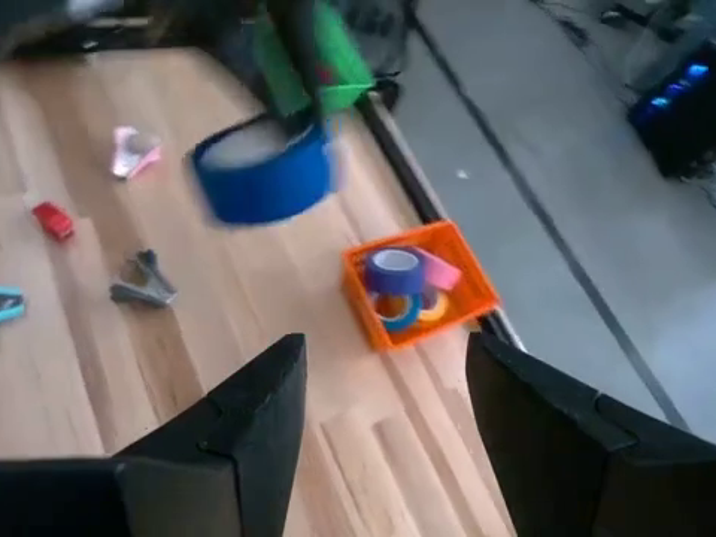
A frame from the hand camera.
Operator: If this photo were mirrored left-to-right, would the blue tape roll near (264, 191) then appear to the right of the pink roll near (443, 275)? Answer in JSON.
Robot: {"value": "yes"}
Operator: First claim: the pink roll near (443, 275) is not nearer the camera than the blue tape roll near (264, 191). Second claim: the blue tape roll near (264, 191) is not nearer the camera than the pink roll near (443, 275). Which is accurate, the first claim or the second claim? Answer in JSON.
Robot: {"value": "the first claim"}
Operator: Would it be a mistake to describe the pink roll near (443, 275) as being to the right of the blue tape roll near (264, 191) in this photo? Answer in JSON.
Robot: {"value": "no"}
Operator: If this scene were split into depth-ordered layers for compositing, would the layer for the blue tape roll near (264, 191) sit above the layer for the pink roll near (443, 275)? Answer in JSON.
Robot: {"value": "yes"}
